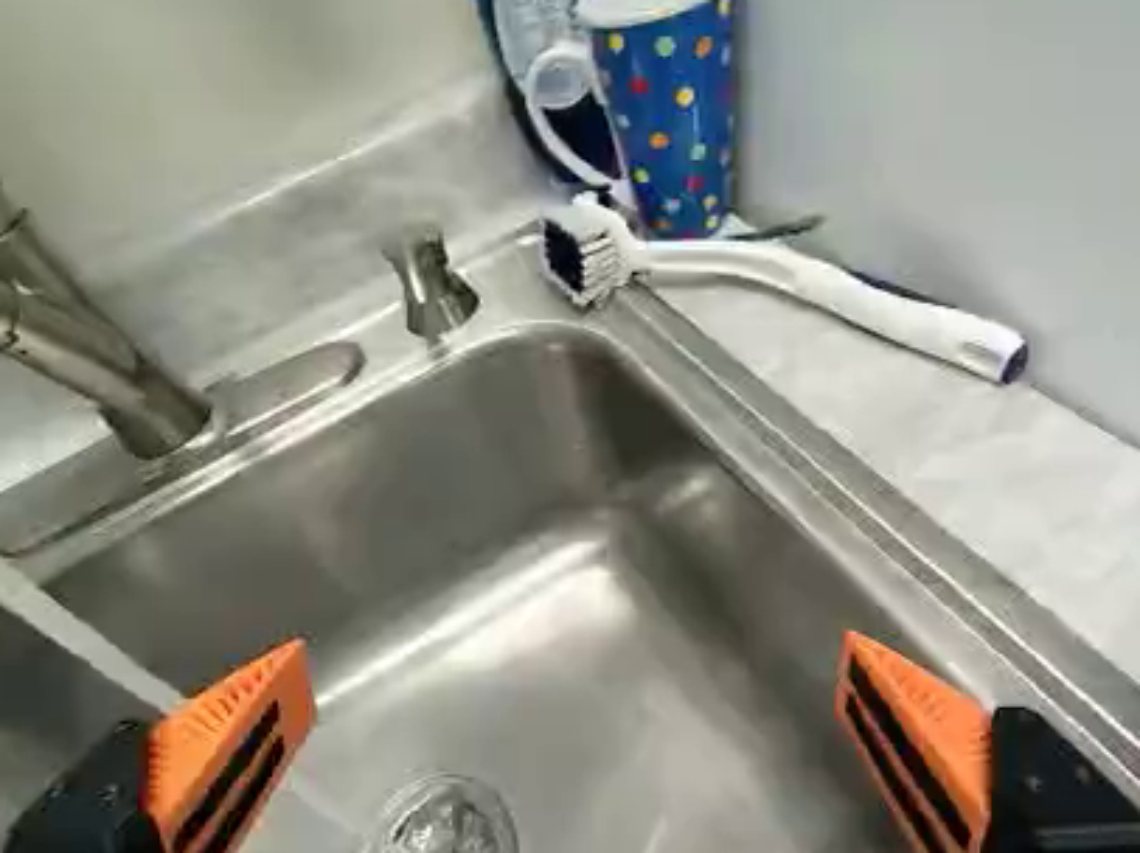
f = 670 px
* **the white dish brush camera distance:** 16 in.
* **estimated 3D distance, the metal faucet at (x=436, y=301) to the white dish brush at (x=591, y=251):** 5 in.
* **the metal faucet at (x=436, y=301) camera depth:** 18 in.
